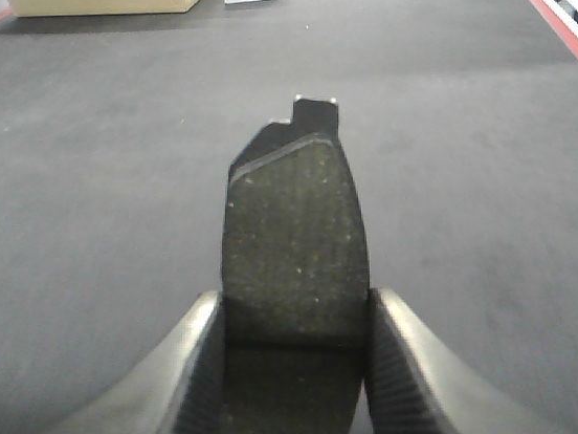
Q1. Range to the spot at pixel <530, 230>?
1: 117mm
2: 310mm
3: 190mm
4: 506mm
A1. 4

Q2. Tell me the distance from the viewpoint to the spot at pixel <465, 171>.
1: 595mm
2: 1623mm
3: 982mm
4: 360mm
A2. 1

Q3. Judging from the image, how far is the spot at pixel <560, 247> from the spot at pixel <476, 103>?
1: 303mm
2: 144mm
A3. 1

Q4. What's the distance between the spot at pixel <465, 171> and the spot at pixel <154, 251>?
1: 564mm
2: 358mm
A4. 2

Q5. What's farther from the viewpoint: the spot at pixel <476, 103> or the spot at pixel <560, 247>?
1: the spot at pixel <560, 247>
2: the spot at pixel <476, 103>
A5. 2

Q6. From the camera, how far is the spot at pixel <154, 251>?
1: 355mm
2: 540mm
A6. 2

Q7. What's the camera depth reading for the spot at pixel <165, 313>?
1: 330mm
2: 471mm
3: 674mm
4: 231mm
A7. 2

